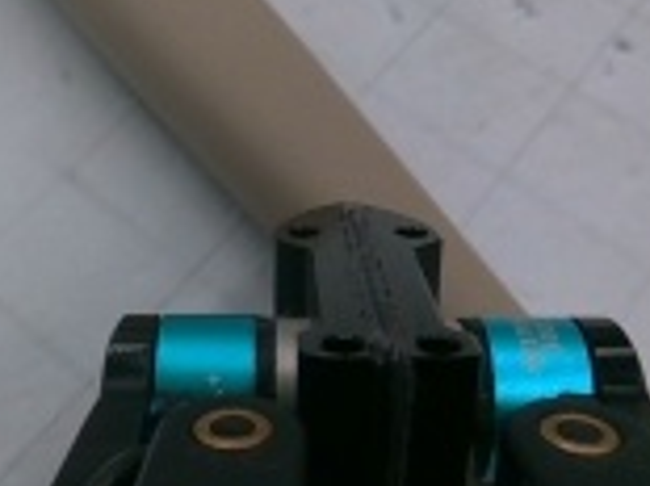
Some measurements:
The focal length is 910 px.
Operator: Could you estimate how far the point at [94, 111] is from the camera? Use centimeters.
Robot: Approx. 12.9 centimeters
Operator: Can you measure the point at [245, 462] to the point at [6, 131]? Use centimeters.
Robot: Approx. 8.2 centimeters
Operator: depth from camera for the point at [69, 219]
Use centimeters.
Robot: Approx. 12.0 centimeters
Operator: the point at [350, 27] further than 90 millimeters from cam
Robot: Yep
